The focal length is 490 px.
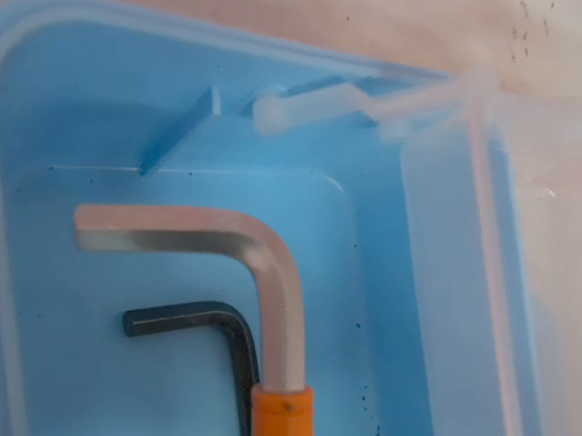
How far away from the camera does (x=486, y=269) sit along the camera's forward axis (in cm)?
10.9

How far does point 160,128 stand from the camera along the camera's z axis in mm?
140

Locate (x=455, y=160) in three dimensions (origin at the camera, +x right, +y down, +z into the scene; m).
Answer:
(0.038, -0.012, 0.118)

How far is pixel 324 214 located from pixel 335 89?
8.6 cm

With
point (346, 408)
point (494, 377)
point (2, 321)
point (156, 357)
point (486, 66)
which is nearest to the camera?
point (2, 321)

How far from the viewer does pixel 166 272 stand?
0.536 feet

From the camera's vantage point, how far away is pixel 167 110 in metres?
0.13

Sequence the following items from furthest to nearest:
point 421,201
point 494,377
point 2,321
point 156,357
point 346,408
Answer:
point 346,408, point 156,357, point 421,201, point 494,377, point 2,321

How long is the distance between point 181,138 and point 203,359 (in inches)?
2.82

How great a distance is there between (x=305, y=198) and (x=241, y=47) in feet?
0.32

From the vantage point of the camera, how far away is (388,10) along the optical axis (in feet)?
0.85

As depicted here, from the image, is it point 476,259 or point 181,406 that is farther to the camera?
point 181,406

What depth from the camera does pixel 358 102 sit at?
128 mm

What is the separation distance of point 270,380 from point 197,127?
7.2 centimetres

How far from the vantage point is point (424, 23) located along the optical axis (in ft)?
0.90

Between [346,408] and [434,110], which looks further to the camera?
[346,408]

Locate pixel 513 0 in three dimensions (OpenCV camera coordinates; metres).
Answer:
(0.139, -0.125, 0.334)

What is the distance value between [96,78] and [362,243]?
0.13 meters

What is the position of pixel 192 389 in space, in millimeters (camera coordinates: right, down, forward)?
(-34, 56, 161)

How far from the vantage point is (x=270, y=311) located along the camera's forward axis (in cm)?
8.7

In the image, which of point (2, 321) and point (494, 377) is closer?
point (2, 321)

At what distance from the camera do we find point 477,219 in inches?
4.36

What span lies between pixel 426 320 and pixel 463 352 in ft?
0.04
